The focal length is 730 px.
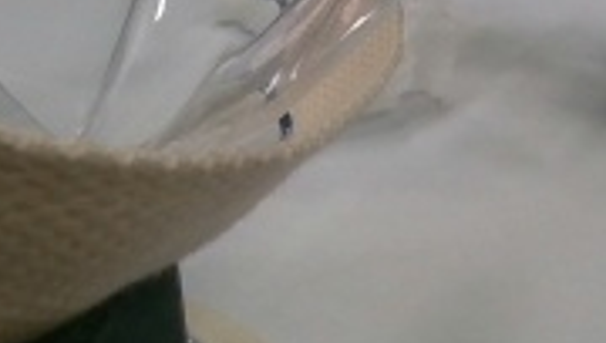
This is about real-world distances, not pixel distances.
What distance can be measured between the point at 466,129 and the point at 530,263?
92 millimetres

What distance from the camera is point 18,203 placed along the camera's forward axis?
54mm

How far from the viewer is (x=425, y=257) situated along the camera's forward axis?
23.8cm

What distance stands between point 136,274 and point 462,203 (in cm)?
21.0

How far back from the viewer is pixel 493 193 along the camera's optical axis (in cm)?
27.2

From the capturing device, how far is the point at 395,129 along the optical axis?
12.17 inches

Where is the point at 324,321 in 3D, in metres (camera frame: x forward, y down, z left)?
(0.211, 0.043, -0.007)

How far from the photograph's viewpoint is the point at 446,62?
0.367 m

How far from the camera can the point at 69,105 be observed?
0.322m

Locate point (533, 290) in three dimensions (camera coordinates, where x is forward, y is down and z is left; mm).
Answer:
(225, 38, -74)

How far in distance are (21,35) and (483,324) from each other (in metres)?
0.266

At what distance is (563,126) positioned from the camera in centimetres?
32.2

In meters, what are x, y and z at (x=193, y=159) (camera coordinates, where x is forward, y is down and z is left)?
(0.064, -0.001, 0.009)

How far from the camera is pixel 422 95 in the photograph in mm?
337

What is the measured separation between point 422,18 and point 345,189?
18.0cm

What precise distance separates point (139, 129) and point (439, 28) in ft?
0.592

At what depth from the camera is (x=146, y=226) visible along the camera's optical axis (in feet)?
0.215

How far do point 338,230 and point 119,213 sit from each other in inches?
7.44
